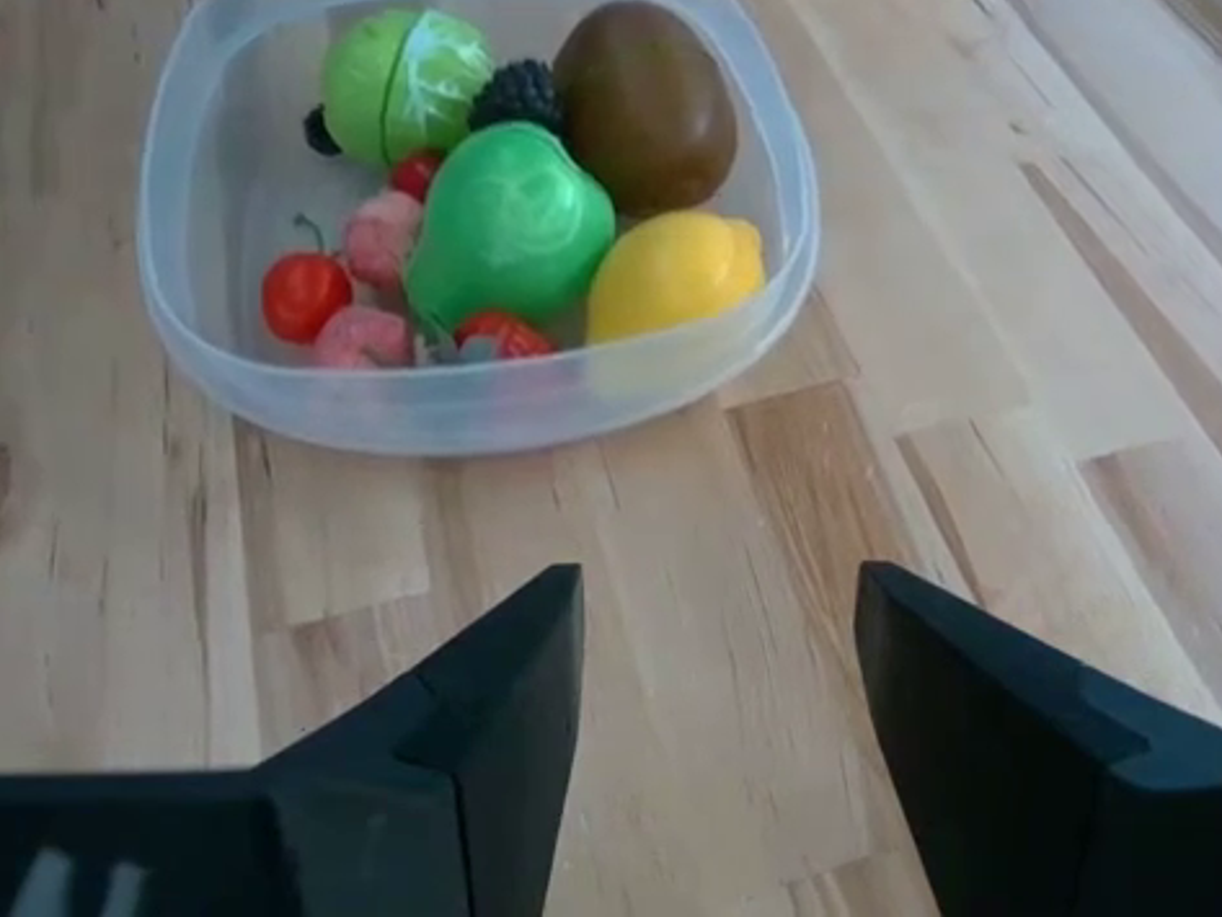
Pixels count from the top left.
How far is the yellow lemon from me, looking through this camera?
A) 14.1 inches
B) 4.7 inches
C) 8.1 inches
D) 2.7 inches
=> C
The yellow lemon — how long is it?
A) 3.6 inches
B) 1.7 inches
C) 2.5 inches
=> B
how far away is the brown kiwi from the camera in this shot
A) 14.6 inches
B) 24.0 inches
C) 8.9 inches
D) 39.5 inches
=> C
